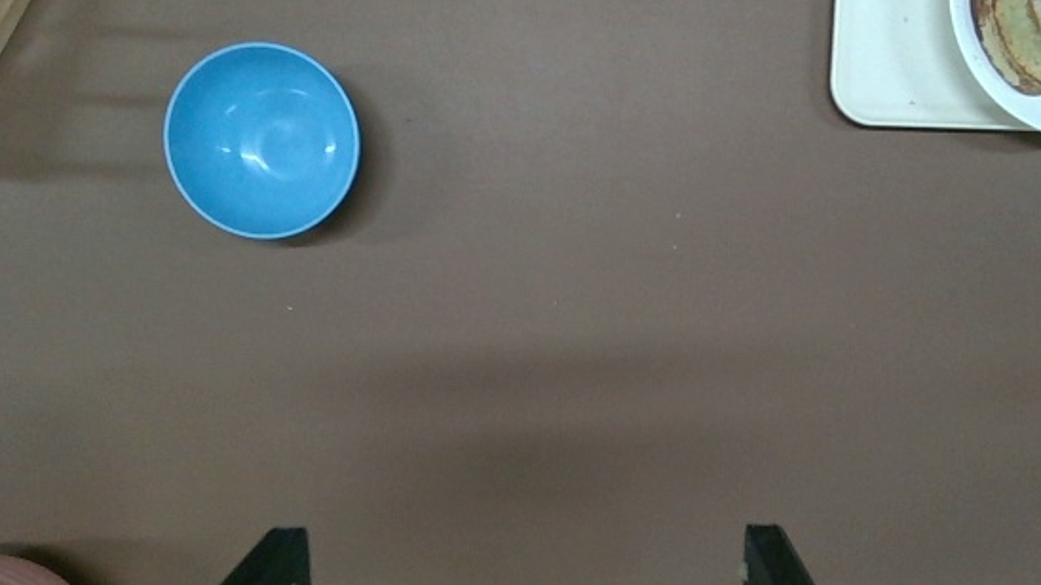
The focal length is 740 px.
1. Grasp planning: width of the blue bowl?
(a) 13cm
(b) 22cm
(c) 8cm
(a)
